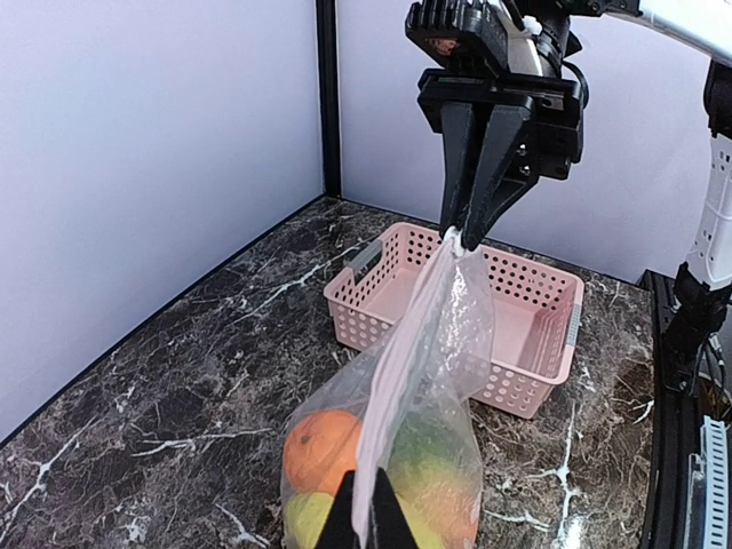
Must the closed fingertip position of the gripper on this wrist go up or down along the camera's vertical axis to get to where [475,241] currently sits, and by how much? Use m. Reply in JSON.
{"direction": "up", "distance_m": 0.073}

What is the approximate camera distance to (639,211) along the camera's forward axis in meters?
0.593

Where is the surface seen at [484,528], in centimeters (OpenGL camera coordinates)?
(12.2, -24.1, -30.8)

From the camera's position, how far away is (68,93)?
35.9 cm

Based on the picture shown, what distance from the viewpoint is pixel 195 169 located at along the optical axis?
581 millimetres

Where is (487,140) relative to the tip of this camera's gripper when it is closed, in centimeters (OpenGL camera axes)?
(6.7, 12.6, -9.9)

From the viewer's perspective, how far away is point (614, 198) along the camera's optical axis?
61.1 cm

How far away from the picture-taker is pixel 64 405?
1.345 ft

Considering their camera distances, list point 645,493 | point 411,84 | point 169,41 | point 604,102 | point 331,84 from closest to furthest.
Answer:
point 645,493
point 169,41
point 604,102
point 411,84
point 331,84

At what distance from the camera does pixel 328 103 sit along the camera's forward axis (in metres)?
0.804

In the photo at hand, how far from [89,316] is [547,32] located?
0.622 meters

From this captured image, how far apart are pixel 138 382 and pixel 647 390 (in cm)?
68.3

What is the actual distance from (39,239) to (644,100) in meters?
0.934

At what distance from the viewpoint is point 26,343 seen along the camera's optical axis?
391 mm

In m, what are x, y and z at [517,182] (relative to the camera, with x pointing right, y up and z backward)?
(0.098, 0.057, -0.221)

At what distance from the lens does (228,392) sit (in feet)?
1.469

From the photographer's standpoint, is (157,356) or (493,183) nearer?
(493,183)

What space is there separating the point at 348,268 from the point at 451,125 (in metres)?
0.318

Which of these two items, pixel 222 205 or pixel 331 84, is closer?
pixel 222 205

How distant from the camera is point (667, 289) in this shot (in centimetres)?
57.8

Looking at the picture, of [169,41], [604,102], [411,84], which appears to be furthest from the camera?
[411,84]

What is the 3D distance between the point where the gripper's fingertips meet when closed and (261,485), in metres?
0.321

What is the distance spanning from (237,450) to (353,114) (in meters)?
0.700

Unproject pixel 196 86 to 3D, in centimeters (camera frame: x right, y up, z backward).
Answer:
(-25.0, 29.5, -52.7)

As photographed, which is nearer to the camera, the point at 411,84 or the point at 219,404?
the point at 219,404

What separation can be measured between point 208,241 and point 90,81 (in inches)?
13.47

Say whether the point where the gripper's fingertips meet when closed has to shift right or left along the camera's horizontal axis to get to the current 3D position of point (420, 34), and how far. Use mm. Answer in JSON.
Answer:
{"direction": "right", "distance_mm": 24}
